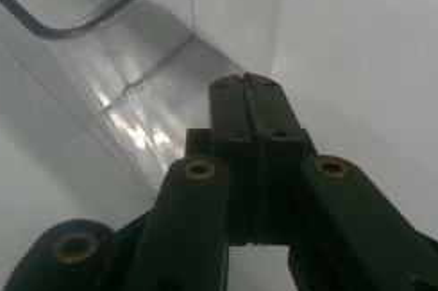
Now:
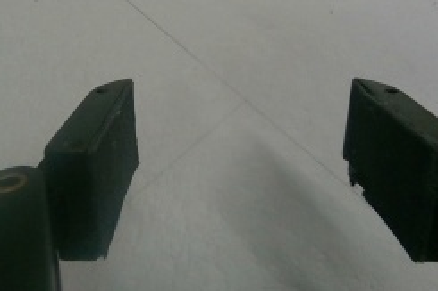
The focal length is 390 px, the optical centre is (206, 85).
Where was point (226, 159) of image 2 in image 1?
out of view
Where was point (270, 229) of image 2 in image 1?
out of view
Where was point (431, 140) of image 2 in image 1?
on the gripper
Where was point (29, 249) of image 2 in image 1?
on the gripper
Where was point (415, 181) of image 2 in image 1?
on the gripper
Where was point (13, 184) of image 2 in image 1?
on the gripper
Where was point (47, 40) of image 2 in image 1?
out of view
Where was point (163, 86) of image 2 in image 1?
out of view
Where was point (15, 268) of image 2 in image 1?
on the gripper
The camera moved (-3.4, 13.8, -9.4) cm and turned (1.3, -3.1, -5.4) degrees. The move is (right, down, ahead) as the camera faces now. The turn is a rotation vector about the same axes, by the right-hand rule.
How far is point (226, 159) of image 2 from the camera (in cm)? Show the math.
Match in image 1: out of view, so can't triangulate
Depth ≈ 14.1 cm
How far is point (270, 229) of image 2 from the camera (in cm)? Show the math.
Match in image 1: out of view, so can't triangulate
Depth ≈ 12.7 cm
